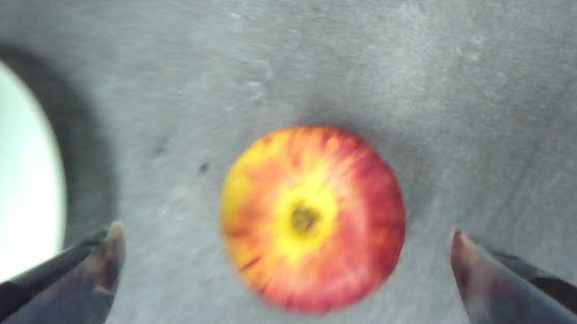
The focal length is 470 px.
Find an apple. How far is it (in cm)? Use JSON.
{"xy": [314, 217], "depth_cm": 16.1}
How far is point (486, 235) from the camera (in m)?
0.215
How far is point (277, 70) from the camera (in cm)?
24.1
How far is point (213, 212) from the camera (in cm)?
22.6
